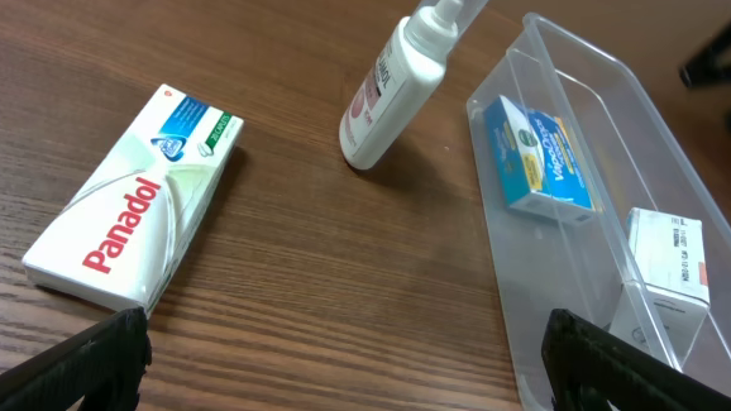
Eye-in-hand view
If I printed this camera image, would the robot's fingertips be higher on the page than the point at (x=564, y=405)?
Yes.
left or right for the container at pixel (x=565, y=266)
Right.
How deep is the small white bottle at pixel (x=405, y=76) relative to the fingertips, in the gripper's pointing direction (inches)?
6.5 inches.
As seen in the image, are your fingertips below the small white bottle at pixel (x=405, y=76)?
Yes.
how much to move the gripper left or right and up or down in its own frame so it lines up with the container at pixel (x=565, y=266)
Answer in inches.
5.2 inches right, 3.2 inches down.
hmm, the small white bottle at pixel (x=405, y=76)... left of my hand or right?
Right.
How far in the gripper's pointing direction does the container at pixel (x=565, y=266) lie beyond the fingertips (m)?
0.129 metres.
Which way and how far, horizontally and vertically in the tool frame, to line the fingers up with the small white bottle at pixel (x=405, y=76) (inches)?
1.3 inches right, 1.0 inches up.
